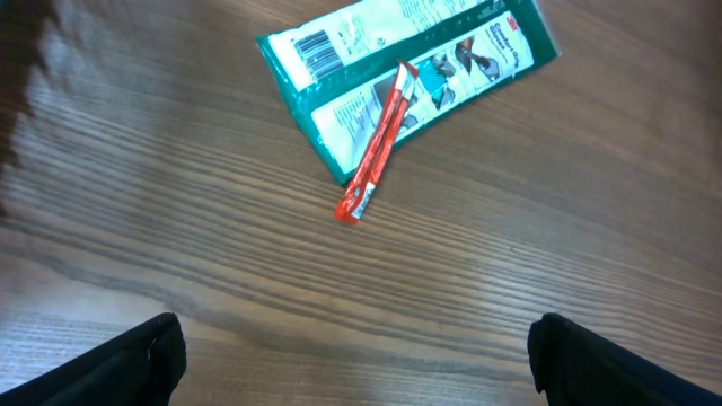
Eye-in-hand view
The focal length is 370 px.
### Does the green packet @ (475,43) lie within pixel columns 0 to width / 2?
no

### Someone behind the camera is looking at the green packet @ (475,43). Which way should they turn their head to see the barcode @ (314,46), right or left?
left

